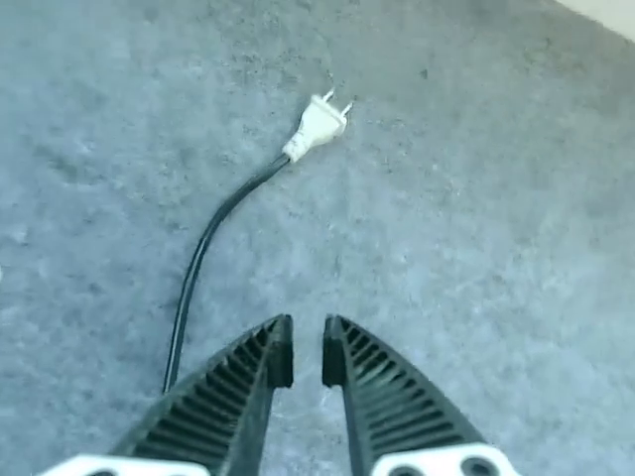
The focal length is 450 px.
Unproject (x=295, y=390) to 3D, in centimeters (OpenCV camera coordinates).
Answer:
(-1.4, 6.1, 18.1)

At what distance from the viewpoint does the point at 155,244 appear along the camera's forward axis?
190mm

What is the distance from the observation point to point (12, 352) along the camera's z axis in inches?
6.31

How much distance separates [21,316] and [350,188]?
15.0 centimetres

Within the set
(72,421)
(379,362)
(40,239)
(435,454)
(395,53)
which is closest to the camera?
(435,454)

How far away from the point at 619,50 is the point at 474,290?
28.2 cm

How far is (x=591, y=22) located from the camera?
0.370 meters

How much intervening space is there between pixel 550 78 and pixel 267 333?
0.300 meters

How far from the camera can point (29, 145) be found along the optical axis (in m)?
0.193

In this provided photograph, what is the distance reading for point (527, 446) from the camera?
198 mm

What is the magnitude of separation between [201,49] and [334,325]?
0.187 m

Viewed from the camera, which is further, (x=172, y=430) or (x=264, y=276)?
(x=264, y=276)

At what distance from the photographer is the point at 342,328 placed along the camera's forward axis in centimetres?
11.7

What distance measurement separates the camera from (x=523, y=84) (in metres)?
0.306

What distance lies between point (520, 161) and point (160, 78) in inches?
8.18

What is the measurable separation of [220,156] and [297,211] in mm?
46

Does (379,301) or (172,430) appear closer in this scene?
(172,430)

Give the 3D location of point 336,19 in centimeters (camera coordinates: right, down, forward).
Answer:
(0.5, -13.7, 28.0)

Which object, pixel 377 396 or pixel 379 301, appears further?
pixel 379 301

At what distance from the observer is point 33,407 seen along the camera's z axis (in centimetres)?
15.5

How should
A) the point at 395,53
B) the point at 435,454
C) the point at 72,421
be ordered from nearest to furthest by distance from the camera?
the point at 435,454, the point at 72,421, the point at 395,53

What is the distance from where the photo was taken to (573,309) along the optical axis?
23.6 cm

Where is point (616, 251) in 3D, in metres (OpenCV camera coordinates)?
(0.168, 0.007, 0.262)
